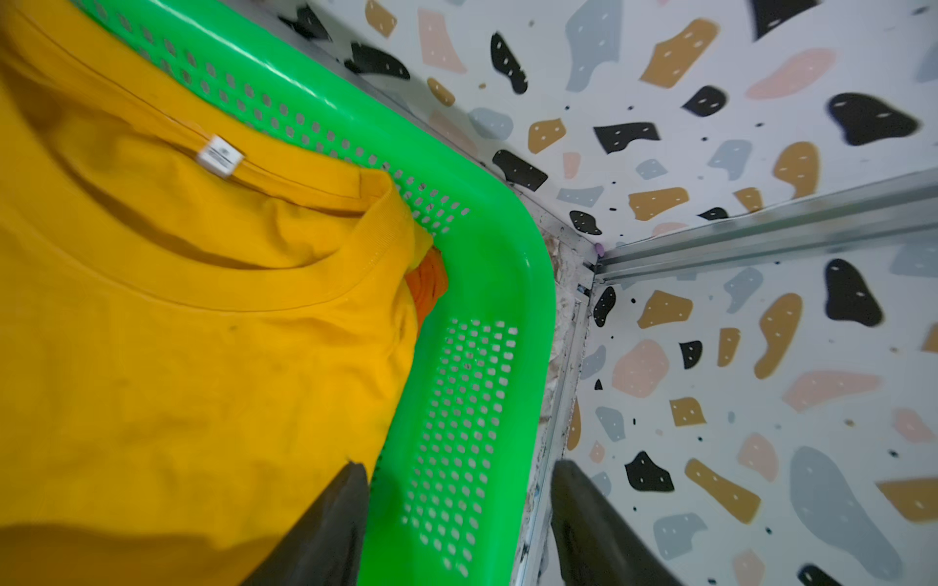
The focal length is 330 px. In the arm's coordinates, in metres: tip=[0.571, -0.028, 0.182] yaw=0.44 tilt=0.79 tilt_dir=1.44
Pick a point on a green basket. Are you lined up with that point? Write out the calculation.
Green basket: at (454, 462)
Where the gripper would land, going straight down: (375, 418)
Gap right in the picture ≈ 0.052 m
Gap up in the picture ≈ -0.029 m
Picture right, in the arm's axes = (cos(yaw), sin(yaw)) = (cos(0.44), sin(0.44)) = (0.905, 0.426)
Picture up, in the arm's axes = (-sin(yaw), cos(yaw)) = (-0.426, 0.905)
Move = gap right × picture right + gap up × picture up = 0.052 × (0.905, 0.426) + (-0.029) × (-0.426, 0.905) = (0.059, -0.004) m
Target = tip + move = (0.571, -0.028) + (0.059, -0.004) = (0.630, -0.032) m
Distance to move = √(0.059² + (-0.004)²) = 0.059 m
Lined up (within 0.02 m)? 0.059 ≥ 0.02, so no
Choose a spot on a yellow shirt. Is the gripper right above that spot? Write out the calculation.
Yellow shirt: at (210, 316)
Where the gripper would land, going straight down: (375, 418)
Gap right in the picture ≈ -0.081 m
Gap up in the picture ≈ 0.049 m
Picture right, in the arm's axes = (cos(yaw), sin(yaw)) = (cos(0.44), sin(0.44)) = (0.905, 0.426)
Picture up, in the arm's axes = (-sin(yaw), cos(yaw)) = (-0.426, 0.905)
Move = gap right × picture right + gap up × picture up = -0.081 × (0.905, 0.426) + 0.049 × (-0.426, 0.905) = (-0.094, 0.010) m
Target = tip + move = (0.571, -0.028) + (-0.094, 0.010) = (0.477, -0.018) m
Distance to move = √((-0.094)² + 0.010²) = 0.095 m
Lined up (within 0.02 m)? 0.095 ≥ 0.02, so no
